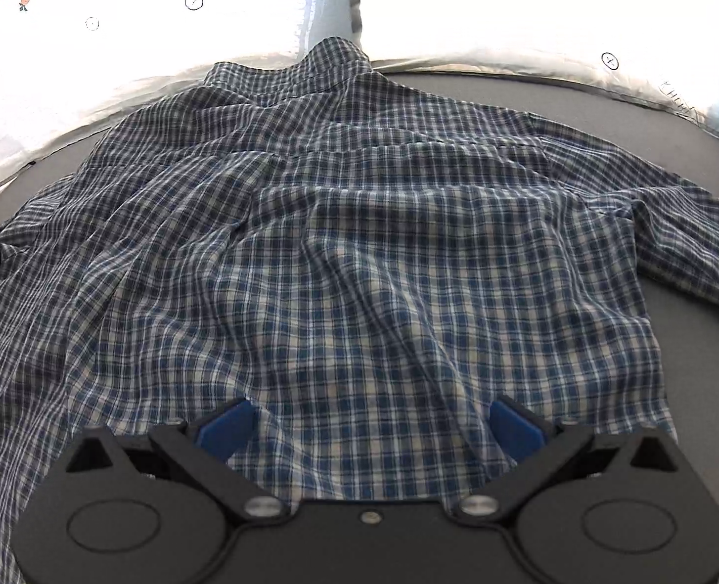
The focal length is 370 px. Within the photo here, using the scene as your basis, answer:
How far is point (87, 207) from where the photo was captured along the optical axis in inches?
10.36

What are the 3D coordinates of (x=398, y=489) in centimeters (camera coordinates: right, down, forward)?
(1.5, 7.6, 12.6)

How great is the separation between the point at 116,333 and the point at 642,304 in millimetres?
306

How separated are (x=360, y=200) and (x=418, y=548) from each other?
7.52 inches

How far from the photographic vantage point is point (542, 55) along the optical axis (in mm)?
380

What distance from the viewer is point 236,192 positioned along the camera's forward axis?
0.242 metres

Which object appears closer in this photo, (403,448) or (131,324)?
(403,448)

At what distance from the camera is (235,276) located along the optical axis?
19.7 cm

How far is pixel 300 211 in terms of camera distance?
227 mm

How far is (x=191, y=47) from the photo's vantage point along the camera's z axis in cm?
41.5

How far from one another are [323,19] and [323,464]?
0.488 metres

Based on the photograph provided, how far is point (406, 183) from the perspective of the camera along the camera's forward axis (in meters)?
0.244

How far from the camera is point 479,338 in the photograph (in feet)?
0.548

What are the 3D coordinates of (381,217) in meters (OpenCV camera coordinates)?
(0.012, -0.043, 0.209)

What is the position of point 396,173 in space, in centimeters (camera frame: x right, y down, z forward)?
(2.6, -8.4, 25.0)

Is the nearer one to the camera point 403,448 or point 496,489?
point 496,489

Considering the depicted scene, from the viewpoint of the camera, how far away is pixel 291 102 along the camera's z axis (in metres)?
0.320

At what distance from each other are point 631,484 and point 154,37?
650 millimetres

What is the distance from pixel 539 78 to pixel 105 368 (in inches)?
21.89

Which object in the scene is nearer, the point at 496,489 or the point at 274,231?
the point at 496,489

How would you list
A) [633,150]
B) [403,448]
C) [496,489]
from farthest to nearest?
[633,150]
[403,448]
[496,489]

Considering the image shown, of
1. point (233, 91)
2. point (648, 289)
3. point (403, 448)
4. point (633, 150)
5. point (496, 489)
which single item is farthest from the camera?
point (233, 91)

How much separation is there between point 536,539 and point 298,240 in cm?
19.8
